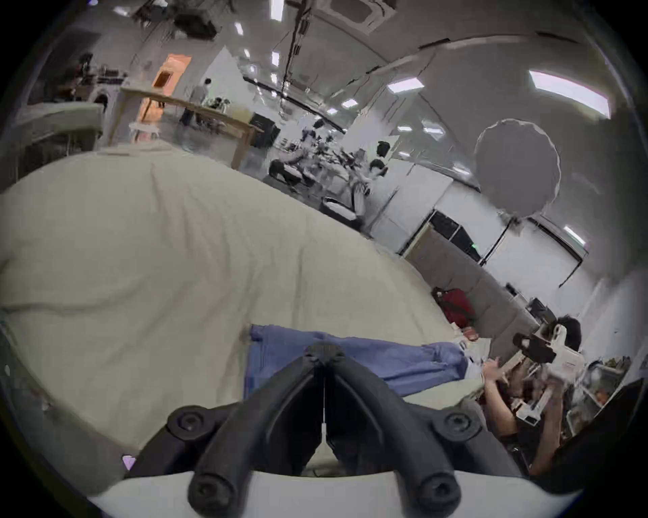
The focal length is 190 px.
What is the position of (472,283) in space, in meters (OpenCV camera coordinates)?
(0.913, 0.149, 0.946)

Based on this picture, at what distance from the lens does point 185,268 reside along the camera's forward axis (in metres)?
0.269

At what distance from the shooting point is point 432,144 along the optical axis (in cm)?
674.7

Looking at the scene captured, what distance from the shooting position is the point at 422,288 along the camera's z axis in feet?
3.489

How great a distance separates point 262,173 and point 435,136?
24.537 feet

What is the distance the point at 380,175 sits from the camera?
257.8 cm

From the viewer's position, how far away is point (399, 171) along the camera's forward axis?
3535 mm

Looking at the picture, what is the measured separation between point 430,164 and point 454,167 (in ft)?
4.008

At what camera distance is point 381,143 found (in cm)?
240.0

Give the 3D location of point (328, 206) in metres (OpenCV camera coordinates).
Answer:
(0.059, -0.759, 2.677)

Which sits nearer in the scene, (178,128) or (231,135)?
(178,128)

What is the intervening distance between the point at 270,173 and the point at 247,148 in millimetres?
1575

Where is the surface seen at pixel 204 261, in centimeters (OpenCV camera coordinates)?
(-21.9, 0.4, 30.7)

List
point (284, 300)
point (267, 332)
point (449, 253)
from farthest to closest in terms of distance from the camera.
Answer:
1. point (449, 253)
2. point (284, 300)
3. point (267, 332)

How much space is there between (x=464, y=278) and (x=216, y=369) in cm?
131.4

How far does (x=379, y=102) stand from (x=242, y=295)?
6.839 metres

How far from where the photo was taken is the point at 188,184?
502mm

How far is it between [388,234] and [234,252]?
3.268 meters

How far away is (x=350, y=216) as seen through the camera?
2.735 m

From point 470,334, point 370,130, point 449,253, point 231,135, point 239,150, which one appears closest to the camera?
point 470,334

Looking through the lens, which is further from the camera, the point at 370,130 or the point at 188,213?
the point at 370,130

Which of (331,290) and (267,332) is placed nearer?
(267,332)

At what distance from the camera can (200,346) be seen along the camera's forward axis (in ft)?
0.624
